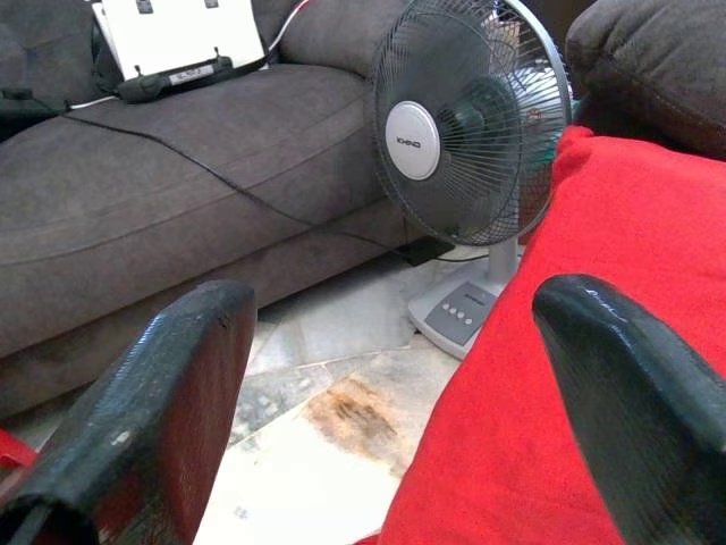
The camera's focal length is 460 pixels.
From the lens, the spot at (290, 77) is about 33.1 inches away.
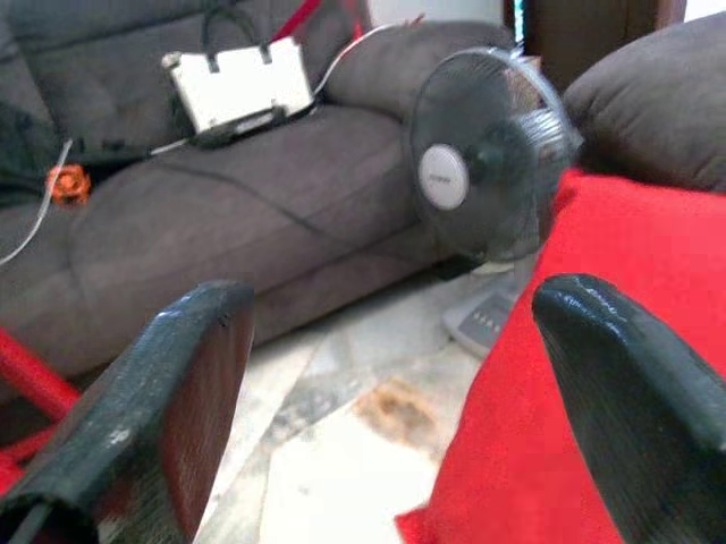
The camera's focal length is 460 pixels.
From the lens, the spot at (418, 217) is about 38.9 inches away.
